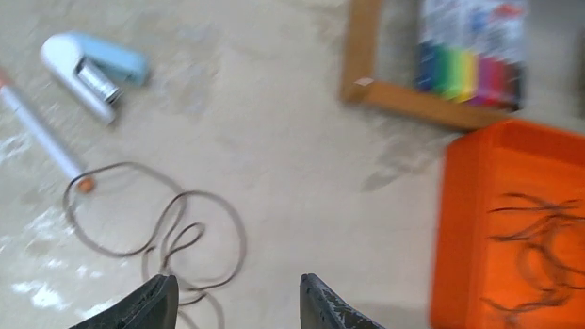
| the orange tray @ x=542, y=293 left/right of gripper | Right. |
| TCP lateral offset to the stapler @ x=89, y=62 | 11.3 cm left. |
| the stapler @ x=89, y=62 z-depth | 28.9 cm. |
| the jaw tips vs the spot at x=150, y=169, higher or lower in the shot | Lower. |
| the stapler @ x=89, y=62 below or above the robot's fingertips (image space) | Above. |
